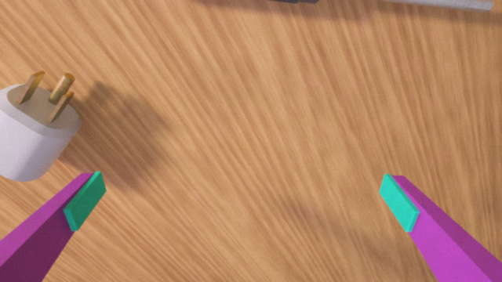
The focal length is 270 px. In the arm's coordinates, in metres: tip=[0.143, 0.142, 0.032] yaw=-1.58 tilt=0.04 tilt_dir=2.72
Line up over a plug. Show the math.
Plug: pixel (34, 127)
Where the gripper would land: (246, 132)
Error right in the image ≈ -0.088 m
Error up in the image ≈ 0.013 m
Image right, in the arm's axes = (cos(yaw), sin(yaw)) = (cos(-1.58), sin(-1.58)) = (-0.009, -1.000)
Image up, in the arm's axes = (-sin(yaw), cos(yaw)) = (1.000, -0.009)
Move = error right · image right + error up · image up = -0.088 · (-0.009, -1.000) + 0.013 · (1.000, -0.009) = (0.014, 0.088) m
New position = tip + move = (0.143, 0.142) + (0.014, 0.088) = (0.157, 0.230) m
Length of the move = √(0.014² + 0.088²) = 0.089 m
Already lined up (within 0.02 m)? 0.089 ≥ 0.02, so no
